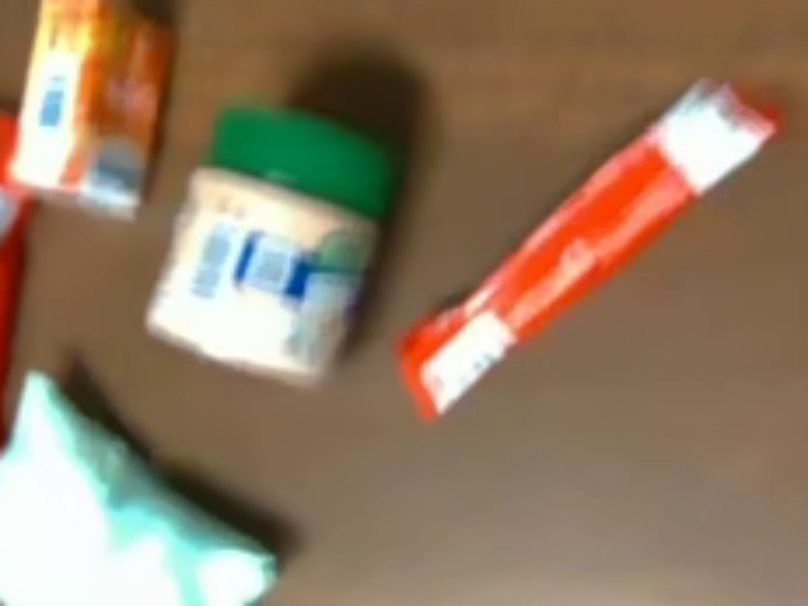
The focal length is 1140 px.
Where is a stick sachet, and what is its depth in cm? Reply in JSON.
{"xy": [578, 239], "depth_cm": 37.6}
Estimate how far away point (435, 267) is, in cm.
41.1
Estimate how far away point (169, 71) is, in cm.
45.8
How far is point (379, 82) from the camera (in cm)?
42.6
